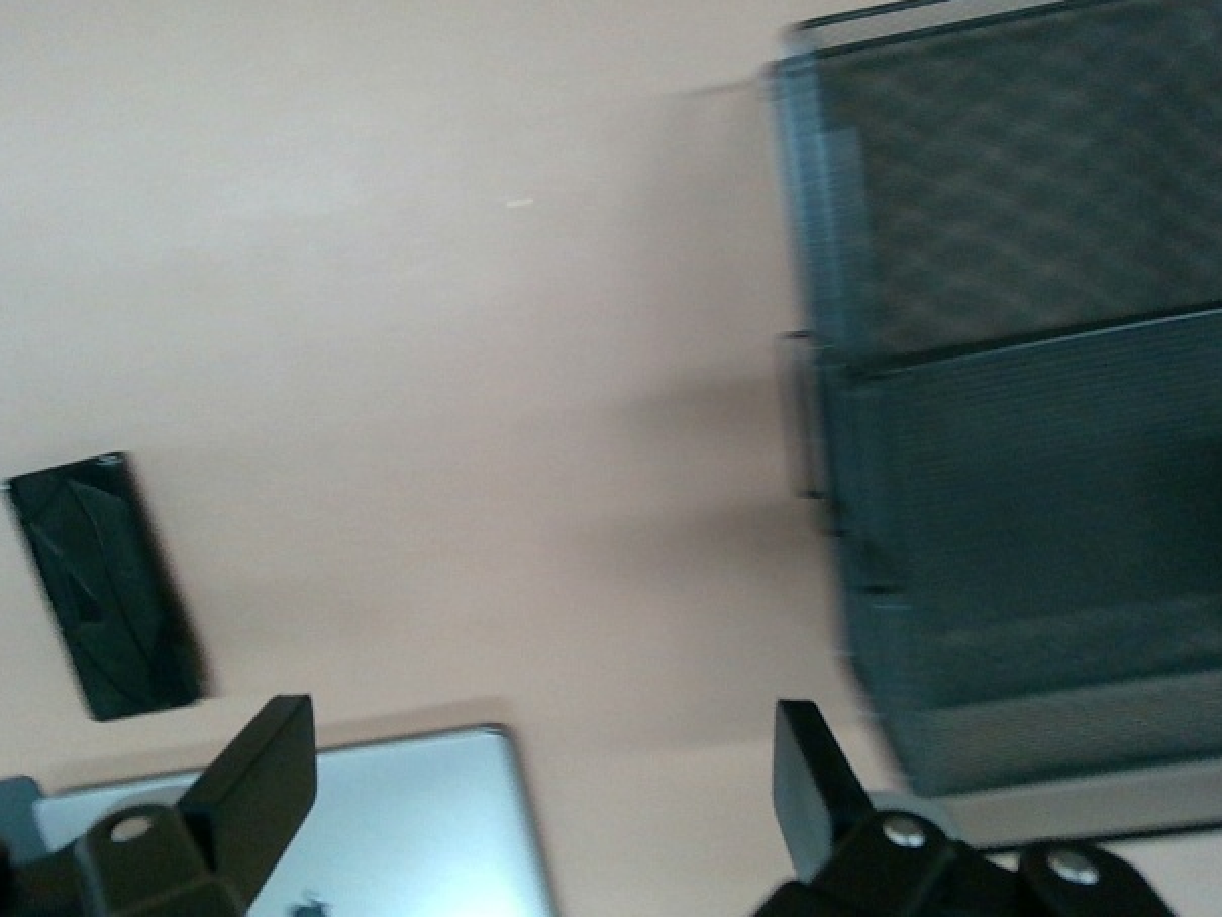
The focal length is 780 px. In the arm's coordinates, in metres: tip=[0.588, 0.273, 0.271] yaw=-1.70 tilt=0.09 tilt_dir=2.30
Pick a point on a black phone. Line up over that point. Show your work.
Black phone: pixel (83, 522)
Going straight down, the gripper lands at: (606, 453)
Error right in the picture ≈ -0.304 m
Error up in the picture ≈ -0.038 m
Picture right, in the arm's axes = (cos(yaw), sin(yaw)) = (cos(-1.70), sin(-1.70)) = (-0.129, -0.992)
Picture up, in the arm's axes = (-sin(yaw), cos(yaw)) = (0.992, -0.129)
Move = error right · picture right + error up · picture up = -0.304 · (-0.129, -0.992) + (-0.038) · (0.992, -0.129) = (0.002, 0.306) m
Target = tip + move = (0.588, 0.273) + (0.002, 0.306) = (0.590, 0.579) m
Length of the move = √(0.002² + 0.306²) = 0.306 m
Already lined up (within 0.02 m)? 0.306 ≥ 0.02, so no
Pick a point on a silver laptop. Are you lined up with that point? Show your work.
Silver laptop: pixel (417, 831)
Going straight down, the gripper lands at: (606, 453)
Error right in the picture ≈ -0.121 m
Error up in the picture ≈ -0.240 m
Picture right, in the arm's axes = (cos(yaw), sin(yaw)) = (cos(-1.70), sin(-1.70)) = (-0.129, -0.992)
Picture up, in the arm's axes = (-sin(yaw), cos(yaw)) = (0.992, -0.129)
Move = error right · picture right + error up · picture up = -0.121 · (-0.129, -0.992) + (-0.240) · (0.992, -0.129) = (-0.222, 0.151) m
Target = tip + move = (0.588, 0.273) + (-0.222, 0.151) = (0.366, 0.424) m
Length of the move = √((-0.222)² + 0.151²) = 0.268 m
Lined up (within 0.02 m)? 0.268 ≥ 0.02, so no
